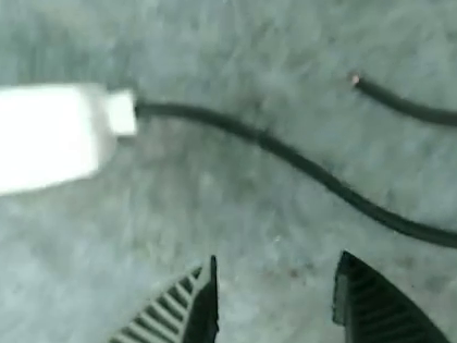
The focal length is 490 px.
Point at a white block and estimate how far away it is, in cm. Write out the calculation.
Position in the image: (12, 144)
Edges: (20, 86), (33, 189)
Span in the image = sqrt((33 - 20)**2 + (189 - 86)**2) = 104 px
Physical span ~ 2.2 cm
Depth = focal length * physical span / span in the image = 490 * 2.2 / 104 = 10.4 cm
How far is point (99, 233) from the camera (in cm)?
13.7
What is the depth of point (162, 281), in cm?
14.2
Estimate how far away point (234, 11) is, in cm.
12.6
